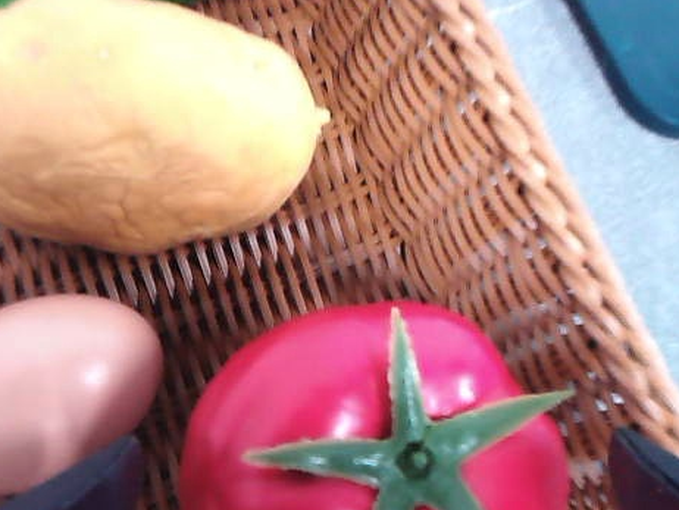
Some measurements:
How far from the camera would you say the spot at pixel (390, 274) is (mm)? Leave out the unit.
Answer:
207
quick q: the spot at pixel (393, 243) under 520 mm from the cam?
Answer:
yep
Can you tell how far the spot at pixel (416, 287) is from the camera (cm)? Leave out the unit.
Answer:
20.5
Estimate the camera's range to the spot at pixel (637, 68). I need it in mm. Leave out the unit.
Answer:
241
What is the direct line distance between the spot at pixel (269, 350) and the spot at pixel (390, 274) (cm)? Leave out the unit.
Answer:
7.9
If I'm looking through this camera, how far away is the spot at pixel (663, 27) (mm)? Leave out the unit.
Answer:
248
